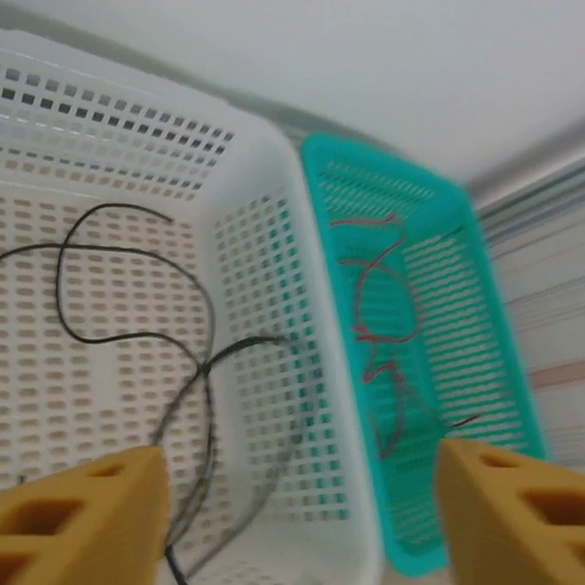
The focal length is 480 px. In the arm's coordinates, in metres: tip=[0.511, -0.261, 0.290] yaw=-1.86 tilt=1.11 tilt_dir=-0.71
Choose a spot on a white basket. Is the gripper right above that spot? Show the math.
White basket: pixel (262, 183)
Spot straight below the gripper: (10, 513)
Offset right in the picture ≈ 0.104 m
Offset up in the picture ≈ 0.245 m
Picture right, in the arm's axes = (cos(yaw), sin(yaw)) = (cos(-1.86), sin(-1.86)) = (-0.285, -0.958)
Picture up, in the arm's axes = (-sin(yaw), cos(yaw)) = (0.958, -0.285)
Move = offset right × picture right + offset up × picture up = 0.104 × (-0.285, -0.958) + 0.245 × (0.958, -0.285) = (0.205, -0.169) m
Target = tip + move = (0.511, -0.261) + (0.205, -0.169) = (0.716, -0.430) m
Distance to move = √(0.205² + (-0.169)²) = 0.266 m
Lined up (within 0.02 m)? 0.266 ≥ 0.02, so no
